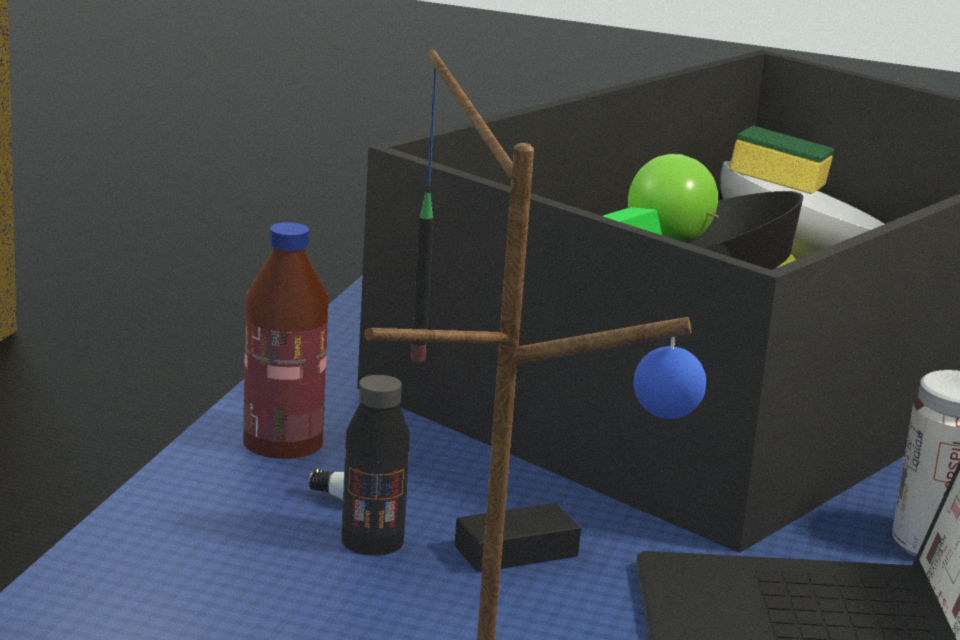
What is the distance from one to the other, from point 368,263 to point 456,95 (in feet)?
1.743

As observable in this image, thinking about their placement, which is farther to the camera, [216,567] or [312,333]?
[312,333]

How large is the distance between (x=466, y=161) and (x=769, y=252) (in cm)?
27.5

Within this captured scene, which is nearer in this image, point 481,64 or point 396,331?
point 396,331

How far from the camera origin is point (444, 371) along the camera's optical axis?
5.154ft

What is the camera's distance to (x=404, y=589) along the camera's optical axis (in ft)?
4.355

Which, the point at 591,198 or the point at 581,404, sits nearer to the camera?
the point at 581,404

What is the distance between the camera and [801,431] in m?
1.431

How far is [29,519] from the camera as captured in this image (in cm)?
281.6

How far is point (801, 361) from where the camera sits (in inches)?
55.01

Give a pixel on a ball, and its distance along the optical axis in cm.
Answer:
(669, 382), 101.8 cm

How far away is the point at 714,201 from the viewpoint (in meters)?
1.602

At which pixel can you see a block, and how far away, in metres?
(521, 536), 1.360 metres

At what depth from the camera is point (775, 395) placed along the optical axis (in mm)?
1381

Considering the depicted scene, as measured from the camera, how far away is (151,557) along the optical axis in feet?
4.416

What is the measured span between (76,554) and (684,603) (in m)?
0.432

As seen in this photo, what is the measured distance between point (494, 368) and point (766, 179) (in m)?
0.438

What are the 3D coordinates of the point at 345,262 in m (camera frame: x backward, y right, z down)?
(-3.949, -0.282, -0.121)

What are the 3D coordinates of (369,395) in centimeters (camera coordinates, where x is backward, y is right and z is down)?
(-133.4, -7.8, 5.3)
